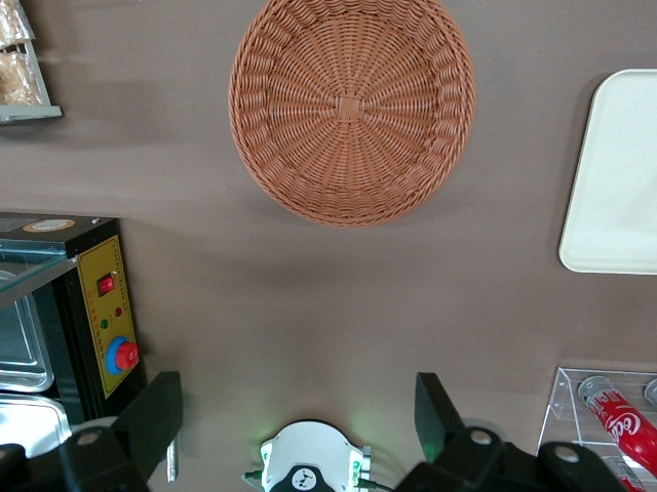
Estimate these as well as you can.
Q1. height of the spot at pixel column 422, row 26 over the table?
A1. 3.2 centimeters.

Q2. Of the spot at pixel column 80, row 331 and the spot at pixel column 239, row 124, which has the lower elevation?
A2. The spot at pixel column 239, row 124.

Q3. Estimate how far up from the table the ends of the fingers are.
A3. 42.5 centimeters.

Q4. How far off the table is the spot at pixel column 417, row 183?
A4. 3.5 centimeters.

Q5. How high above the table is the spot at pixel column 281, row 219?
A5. 0.0 centimeters.

